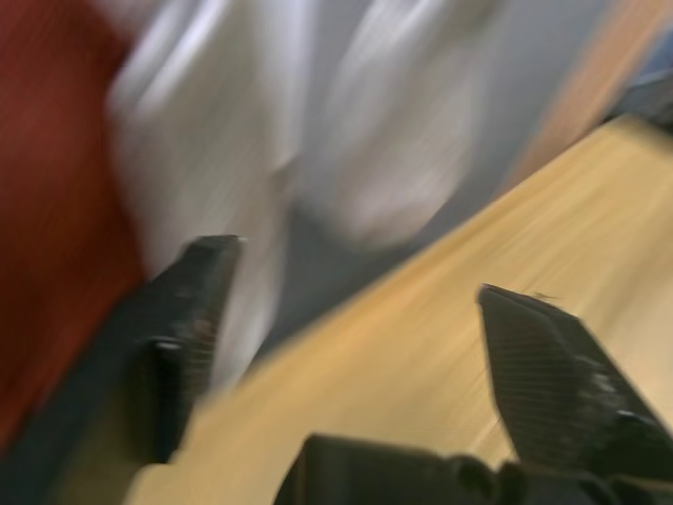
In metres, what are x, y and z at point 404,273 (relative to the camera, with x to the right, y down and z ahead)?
(0.051, 0.014, 0.305)

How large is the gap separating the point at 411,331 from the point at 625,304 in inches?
6.13

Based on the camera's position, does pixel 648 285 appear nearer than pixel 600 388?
No

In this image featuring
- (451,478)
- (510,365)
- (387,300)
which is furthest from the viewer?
(387,300)

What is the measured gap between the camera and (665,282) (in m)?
0.300

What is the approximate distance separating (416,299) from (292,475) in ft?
0.800

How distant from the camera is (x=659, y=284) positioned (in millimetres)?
299

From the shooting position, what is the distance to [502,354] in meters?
0.092

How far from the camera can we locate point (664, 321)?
279 mm

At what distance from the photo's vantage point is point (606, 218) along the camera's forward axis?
0.338m

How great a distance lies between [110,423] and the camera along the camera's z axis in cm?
6.0

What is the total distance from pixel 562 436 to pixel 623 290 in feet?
0.927

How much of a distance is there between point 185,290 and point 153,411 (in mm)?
20

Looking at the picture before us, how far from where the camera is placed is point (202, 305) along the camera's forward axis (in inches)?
2.71

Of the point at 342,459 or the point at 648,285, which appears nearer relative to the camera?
the point at 342,459

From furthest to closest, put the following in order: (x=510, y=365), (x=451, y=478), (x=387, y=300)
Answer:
(x=387, y=300) → (x=510, y=365) → (x=451, y=478)

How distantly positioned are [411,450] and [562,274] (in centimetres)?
29.4

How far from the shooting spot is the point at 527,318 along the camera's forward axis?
0.277ft

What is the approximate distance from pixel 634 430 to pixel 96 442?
0.259 ft

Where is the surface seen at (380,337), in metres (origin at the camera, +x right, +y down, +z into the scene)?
(0.030, 0.055, 0.271)

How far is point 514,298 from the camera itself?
0.303ft

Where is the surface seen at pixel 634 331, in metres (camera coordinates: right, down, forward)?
(0.202, 0.053, 0.275)

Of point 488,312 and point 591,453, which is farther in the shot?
point 488,312
